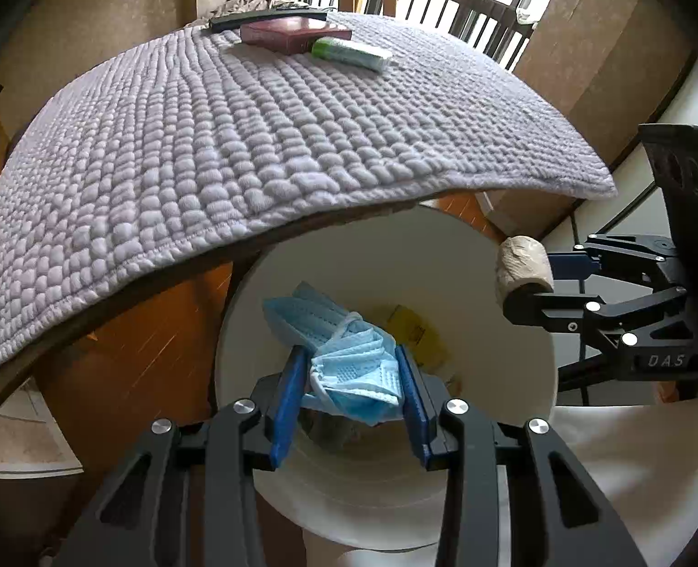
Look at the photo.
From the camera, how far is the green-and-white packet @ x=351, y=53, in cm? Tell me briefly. 17.2 cm, roughly.
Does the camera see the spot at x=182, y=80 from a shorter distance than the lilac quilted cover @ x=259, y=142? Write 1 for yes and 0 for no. 0
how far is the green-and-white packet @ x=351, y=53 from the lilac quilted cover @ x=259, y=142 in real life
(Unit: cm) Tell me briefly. Looks like 13.7 cm.
